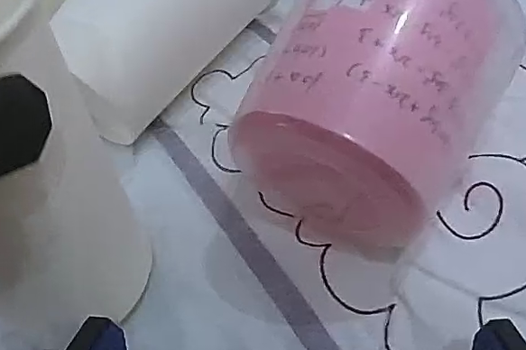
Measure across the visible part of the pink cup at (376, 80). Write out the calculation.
Physical size ≈ 5.5 cm
Edges: (283, 31), (478, 135)
Apparent size = √((478 - 283)² + (135 - 31)²) = 221 px
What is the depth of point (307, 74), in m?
0.12
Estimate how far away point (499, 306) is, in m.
0.13
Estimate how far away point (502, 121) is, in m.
0.17
